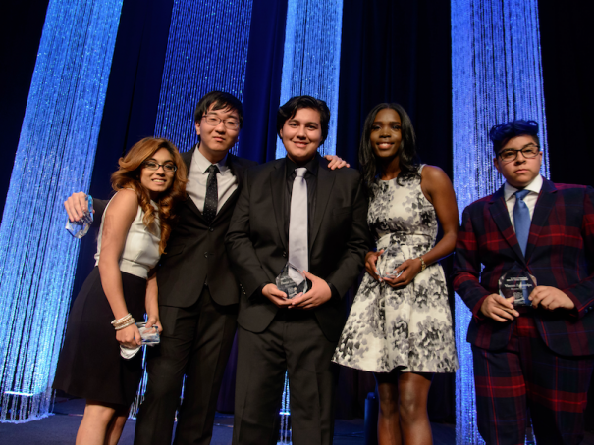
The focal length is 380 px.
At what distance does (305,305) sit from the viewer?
4.27 feet

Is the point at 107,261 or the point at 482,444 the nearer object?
the point at 107,261

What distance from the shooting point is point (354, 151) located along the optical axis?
9.76 feet

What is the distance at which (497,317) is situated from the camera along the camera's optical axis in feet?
4.14

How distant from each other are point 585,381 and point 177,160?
5.45 ft

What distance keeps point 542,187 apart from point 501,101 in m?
1.31

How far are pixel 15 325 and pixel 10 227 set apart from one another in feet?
2.29

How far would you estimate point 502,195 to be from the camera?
146 centimetres

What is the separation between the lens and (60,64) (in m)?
3.10

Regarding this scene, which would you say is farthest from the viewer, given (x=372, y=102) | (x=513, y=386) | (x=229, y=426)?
(x=372, y=102)

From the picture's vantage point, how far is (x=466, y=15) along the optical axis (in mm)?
2650

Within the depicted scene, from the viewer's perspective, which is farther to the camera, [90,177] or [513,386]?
[90,177]

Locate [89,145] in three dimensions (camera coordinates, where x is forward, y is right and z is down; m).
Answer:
(3.00, -1.58, -0.59)

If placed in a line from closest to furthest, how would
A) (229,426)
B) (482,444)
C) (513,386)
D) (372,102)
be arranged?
(513,386), (482,444), (229,426), (372,102)

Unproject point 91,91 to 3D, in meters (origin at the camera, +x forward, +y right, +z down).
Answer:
(3.08, -1.61, -1.03)

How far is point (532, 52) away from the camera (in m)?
2.48

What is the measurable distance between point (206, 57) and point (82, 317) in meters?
2.51

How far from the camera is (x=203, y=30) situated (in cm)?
328

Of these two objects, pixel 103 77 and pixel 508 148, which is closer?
pixel 508 148

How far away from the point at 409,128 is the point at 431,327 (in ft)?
2.60

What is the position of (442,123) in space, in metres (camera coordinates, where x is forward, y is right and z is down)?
(2.95, 1.14, -0.78)

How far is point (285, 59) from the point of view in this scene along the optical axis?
2.94 m

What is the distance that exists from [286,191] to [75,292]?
2.65 m
